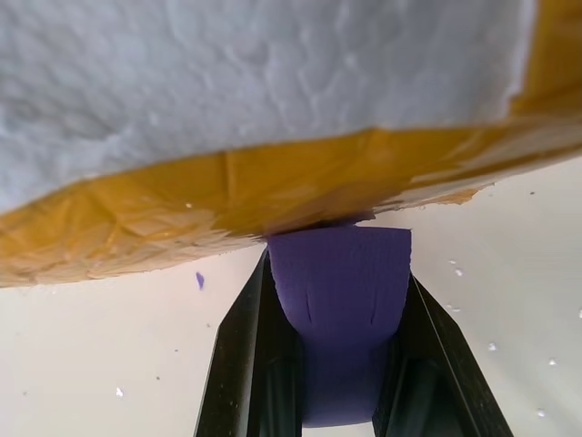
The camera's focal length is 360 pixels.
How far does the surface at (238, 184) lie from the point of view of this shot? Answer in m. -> 0.055
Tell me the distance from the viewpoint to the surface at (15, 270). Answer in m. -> 0.074
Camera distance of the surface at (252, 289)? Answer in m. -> 0.070
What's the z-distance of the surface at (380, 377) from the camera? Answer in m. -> 0.068
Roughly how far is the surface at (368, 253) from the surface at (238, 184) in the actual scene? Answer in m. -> 0.026
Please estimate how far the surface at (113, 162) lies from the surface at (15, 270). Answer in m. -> 0.043
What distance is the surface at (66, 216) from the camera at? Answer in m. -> 0.056
